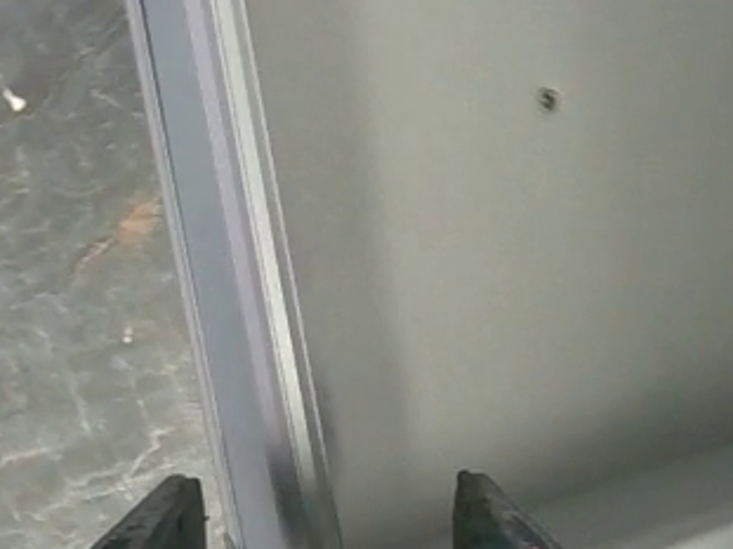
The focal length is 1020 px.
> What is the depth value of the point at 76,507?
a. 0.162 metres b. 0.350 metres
b. 0.350 metres
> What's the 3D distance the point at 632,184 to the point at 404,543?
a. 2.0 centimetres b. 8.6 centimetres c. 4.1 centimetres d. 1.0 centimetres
b. 8.6 centimetres
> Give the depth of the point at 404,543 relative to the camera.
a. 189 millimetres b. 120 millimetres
a. 189 millimetres
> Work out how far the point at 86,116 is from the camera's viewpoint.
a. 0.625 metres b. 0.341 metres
b. 0.341 metres
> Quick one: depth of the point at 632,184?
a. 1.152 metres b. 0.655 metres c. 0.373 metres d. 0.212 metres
d. 0.212 metres
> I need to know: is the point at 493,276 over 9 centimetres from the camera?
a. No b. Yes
b. Yes
